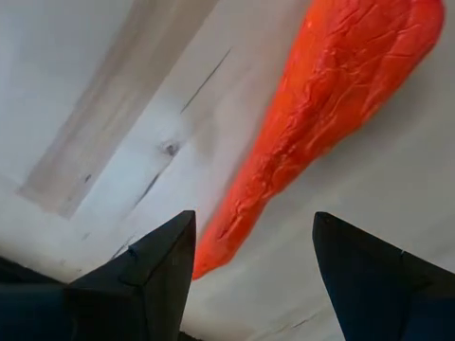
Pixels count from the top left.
required lateral move for the loose orange-red wrinkled chili seen at (x=325, y=113) ... right
Image-frame vertical shift to point the jaws at the loose orange-red wrinkled chili seen at (x=325, y=113) ... up
